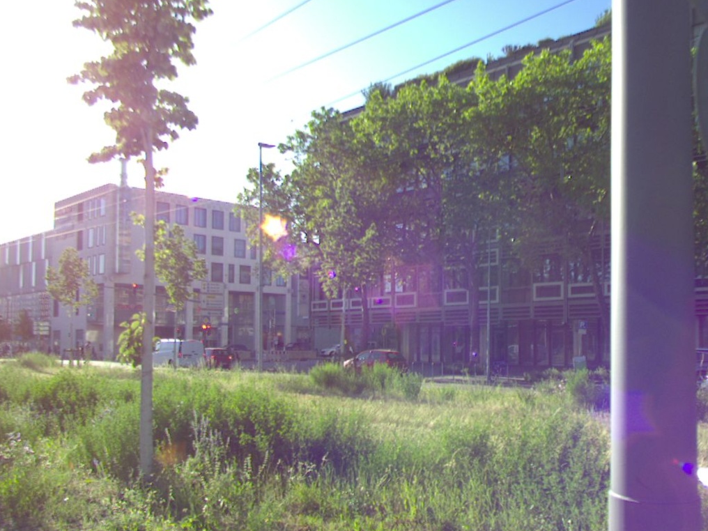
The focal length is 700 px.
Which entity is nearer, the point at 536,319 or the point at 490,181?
the point at 490,181

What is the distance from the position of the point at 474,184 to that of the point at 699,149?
33.0 meters

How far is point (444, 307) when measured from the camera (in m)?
48.9

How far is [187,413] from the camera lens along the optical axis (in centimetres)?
784

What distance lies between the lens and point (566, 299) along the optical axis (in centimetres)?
4164

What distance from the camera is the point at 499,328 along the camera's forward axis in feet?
166

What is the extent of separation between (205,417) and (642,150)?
237 inches

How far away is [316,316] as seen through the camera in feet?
195

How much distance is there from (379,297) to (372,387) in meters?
38.8

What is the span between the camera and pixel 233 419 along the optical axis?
7638mm

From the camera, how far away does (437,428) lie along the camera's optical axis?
1015 cm

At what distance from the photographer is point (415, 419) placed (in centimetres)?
1131

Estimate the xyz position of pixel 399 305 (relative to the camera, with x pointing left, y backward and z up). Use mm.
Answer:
(-3597, -53548, -3023)

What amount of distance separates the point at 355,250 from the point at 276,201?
26.3 m

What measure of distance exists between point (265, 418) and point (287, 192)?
43779 millimetres

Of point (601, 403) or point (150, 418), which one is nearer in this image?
point (150, 418)

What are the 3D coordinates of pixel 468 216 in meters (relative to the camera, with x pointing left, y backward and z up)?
(-6.57, -39.49, 2.71)

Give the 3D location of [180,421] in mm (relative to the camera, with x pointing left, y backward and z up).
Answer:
(1841, -7545, -1629)

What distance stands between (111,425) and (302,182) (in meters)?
38.7

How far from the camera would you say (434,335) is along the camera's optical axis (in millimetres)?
54802

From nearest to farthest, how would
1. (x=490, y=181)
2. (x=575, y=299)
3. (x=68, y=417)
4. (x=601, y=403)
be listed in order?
(x=68, y=417) < (x=601, y=403) < (x=490, y=181) < (x=575, y=299)

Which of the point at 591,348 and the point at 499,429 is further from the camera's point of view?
the point at 591,348

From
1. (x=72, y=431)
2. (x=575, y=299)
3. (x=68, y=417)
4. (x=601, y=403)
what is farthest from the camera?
(x=575, y=299)
